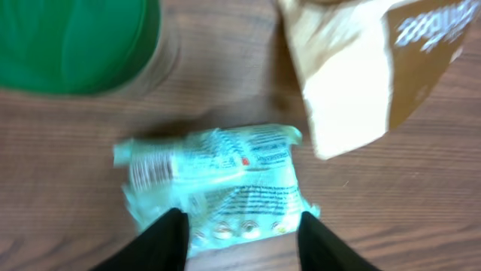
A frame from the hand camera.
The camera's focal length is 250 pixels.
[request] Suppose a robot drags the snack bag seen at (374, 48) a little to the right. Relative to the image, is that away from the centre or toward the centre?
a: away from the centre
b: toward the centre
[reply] a
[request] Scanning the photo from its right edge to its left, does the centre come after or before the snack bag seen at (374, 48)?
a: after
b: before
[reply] a
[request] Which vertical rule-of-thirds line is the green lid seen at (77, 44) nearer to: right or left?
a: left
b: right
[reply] a
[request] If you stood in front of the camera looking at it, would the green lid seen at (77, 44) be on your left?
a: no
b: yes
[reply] a
